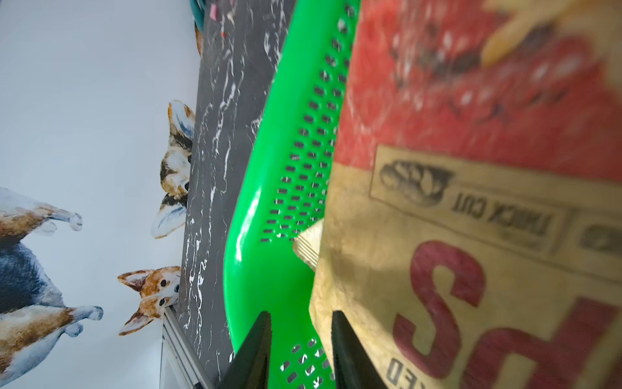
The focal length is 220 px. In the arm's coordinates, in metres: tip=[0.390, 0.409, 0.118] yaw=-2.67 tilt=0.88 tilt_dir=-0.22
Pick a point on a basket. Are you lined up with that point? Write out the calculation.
Basket: at (269, 278)
Going straight down, the gripper lands at: (335, 304)
Gap right in the picture ~ -0.067 m
Gap up in the picture ~ -0.004 m
Picture right, in the arm's axes = (cos(yaw), sin(yaw)) = (cos(-2.67), sin(-2.67)) = (-0.891, -0.454)
Picture up, in the arm's axes = (-sin(yaw), cos(yaw)) = (0.454, -0.891)
Move = gap right * picture right + gap up * picture up = -0.067 * (-0.891, -0.454) + (-0.004) * (0.454, -0.891) = (0.058, 0.034) m
New position = tip + move = (0.390, 0.409) + (0.058, 0.034) = (0.448, 0.443) m
Length of the move = sqrt(0.058**2 + 0.034**2) = 0.067 m
Lined up (within 0.02 m)? 0.067 >= 0.02, so no
